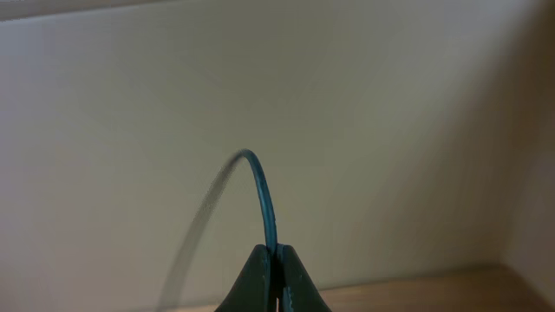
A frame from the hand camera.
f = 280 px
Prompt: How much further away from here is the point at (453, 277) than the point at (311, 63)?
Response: Just about 22.5cm.

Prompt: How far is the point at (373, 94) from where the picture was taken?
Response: 58.1cm or so.

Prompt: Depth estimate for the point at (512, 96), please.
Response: Estimated at 60.0cm.

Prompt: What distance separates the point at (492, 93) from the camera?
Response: 59.4cm, roughly.

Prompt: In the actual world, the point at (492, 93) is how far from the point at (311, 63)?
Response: I'd say 39.8cm.

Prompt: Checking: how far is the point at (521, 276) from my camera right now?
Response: It's roughly 75.1cm from the lens.

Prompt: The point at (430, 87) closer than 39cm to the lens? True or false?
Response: False

